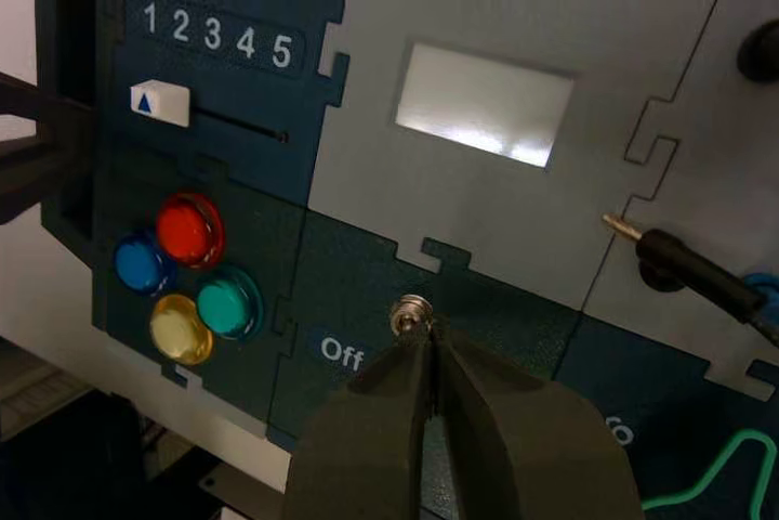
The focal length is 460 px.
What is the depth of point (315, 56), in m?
0.153
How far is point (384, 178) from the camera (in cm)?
15.4
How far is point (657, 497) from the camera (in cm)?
12.8
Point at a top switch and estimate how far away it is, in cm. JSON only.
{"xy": [159, 100], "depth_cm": 16.3}
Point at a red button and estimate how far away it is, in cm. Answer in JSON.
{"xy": [192, 232], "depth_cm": 18.1}
